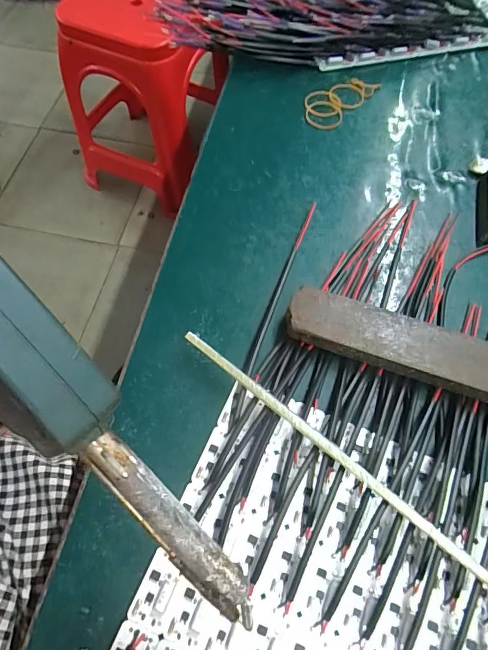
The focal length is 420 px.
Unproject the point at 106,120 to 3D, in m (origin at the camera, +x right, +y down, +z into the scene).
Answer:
(-0.409, -0.610, 1.265)

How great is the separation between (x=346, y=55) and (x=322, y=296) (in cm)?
28.8

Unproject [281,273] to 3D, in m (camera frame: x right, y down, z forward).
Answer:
(0.027, -0.037, 0.307)

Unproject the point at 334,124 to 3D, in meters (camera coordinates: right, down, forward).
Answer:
(0.081, -0.180, 0.381)

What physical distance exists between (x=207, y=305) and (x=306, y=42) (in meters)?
0.287

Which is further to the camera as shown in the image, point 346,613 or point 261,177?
point 261,177

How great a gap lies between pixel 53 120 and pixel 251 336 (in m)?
1.309

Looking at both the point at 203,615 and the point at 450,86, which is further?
the point at 450,86

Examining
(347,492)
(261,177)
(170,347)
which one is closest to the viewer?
(347,492)

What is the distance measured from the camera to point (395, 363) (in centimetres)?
26.4

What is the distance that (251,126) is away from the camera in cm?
37.2

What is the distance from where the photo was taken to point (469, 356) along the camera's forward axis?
0.861 feet

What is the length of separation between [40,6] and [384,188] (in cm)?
166.2

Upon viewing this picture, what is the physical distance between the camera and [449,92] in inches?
15.95

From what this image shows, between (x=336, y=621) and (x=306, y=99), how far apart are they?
39.4 cm

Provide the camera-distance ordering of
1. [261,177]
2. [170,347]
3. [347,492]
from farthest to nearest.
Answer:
[261,177]
[170,347]
[347,492]

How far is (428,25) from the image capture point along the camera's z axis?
42.7 cm

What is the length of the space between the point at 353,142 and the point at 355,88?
7.0cm

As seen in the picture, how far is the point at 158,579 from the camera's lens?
0.219 m

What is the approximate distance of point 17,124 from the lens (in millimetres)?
1285

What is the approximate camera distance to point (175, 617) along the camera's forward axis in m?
0.212

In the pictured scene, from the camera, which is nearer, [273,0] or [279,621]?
[279,621]

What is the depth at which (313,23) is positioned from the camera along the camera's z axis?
405 mm
